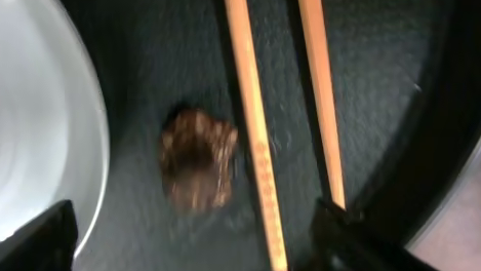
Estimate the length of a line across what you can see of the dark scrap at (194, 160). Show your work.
Real size ≈ 3.1 cm
Edge pixels: (159, 157), (231, 165)
Apparent size = √((231 - 159)² + (165 - 157)²) = 72 px
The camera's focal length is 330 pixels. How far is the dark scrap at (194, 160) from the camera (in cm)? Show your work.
Depth = focal length · real size / apparent size = 330 · 3.1 / 72 = 14.2 cm
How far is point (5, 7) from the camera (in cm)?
12.1
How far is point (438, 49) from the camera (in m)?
0.131
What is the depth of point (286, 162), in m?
0.147
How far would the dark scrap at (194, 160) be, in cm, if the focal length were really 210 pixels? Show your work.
Depth = focal length · real size / apparent size = 210 · 3.1 / 72 = 9.0 cm
